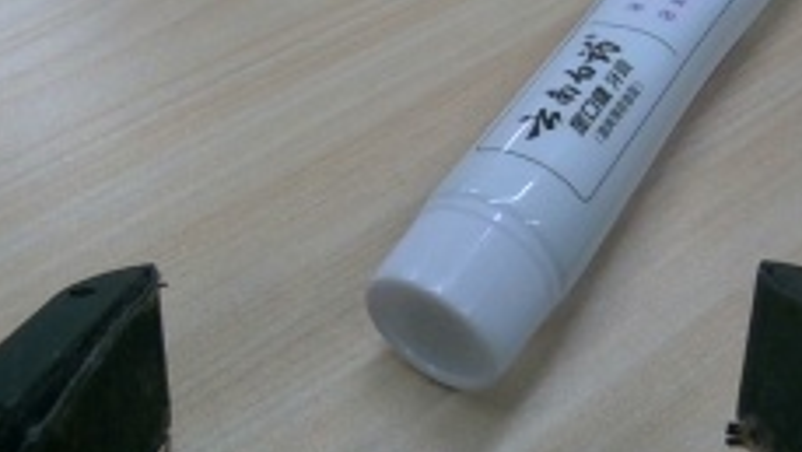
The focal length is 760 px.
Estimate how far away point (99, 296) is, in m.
0.09
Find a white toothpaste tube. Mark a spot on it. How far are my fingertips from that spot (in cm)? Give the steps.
Where the fingertips would meet: pixel (460, 299), depth ≈ 11.4 cm
White toothpaste tube: pixel (481, 271), depth ≈ 12.1 cm
Forward = object depth - fingertip depth = 12.1 - 11.4 = 0.7 cm
Right of the fingertips ≈ 0.4 cm
Down from the fingertips ≈ -0.4 cm
Distance = √(forward² + right² + down²) = √(0.7² + 0.4² + (-0.4)²) = 0.9 cm
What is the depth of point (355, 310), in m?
0.15
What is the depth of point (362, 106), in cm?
18.0
